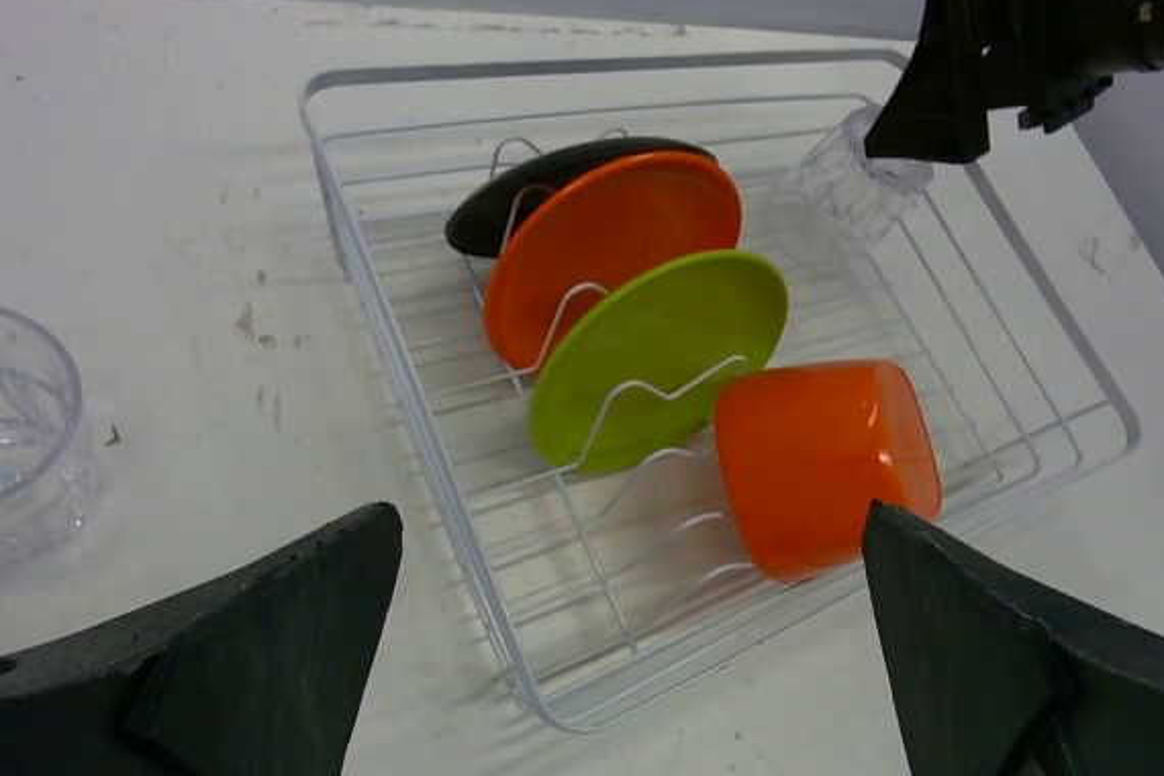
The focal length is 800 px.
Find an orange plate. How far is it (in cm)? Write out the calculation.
Location: (646, 211)
Edges: (484, 314), (724, 171)
Apparent size = sqrt((724 - 484)^2 + (314 - 171)^2) = 279 px
Actual size: about 13.8 cm
Distance = focal length * actual size / apparent size = 800 * 13.8 / 279 = 39.6 cm
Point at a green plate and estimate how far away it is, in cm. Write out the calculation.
Location: (715, 305)
Edges: (551, 463), (759, 255)
Apparent size = sqrt((759 - 551)^2 + (463 - 255)^2) = 294 px
Actual size: about 14.6 cm
Distance = focal length * actual size / apparent size = 800 * 14.6 / 294 = 39.7 cm
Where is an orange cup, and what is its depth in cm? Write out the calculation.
Location: (823, 438)
Edges: (802, 366), (853, 560)
Apparent size = sqrt((853 - 802)^2 + (560 - 366)^2) = 201 px
Actual size: about 9.4 cm
Distance = focal length * actual size / apparent size = 800 * 9.4 / 201 = 37.4 cm
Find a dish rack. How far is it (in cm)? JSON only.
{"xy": [615, 585], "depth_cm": 42.8}
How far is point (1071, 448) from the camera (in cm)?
62.0
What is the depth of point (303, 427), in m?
0.40
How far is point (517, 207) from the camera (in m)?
0.39
